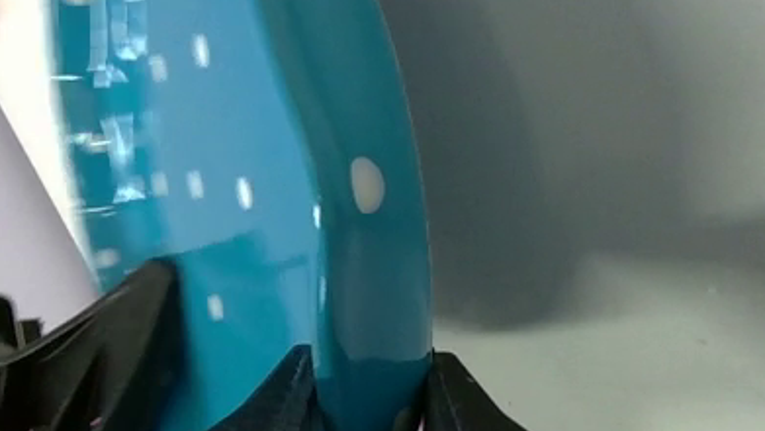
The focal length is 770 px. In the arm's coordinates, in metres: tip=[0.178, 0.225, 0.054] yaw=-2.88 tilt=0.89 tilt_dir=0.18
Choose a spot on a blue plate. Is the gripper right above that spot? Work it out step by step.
Blue plate: at (237, 122)
Where the gripper would land: (556, 245)
Gap right in the picture ~ -0.085 m
Gap up in the picture ~ 0.000 m
Picture right, in the arm's axes = (cos(yaw), sin(yaw)) = (cos(-2.88), sin(-2.88)) = (-0.966, -0.259)
Picture up, in the arm's axes = (-sin(yaw), cos(yaw)) = (0.259, -0.966)
Move = gap right * picture right + gap up * picture up = -0.085 * (-0.966, -0.259) + 0.000 * (0.259, -0.966) = (0.082, 0.022) m
New position = tip + move = (0.178, 0.225) + (0.082, 0.022) = (0.260, 0.247) m
Length of the move = sqrt(0.082**2 + 0.022**2) = 0.085 m
Lined up (within 0.02 m)? 0.085 >= 0.02, so no
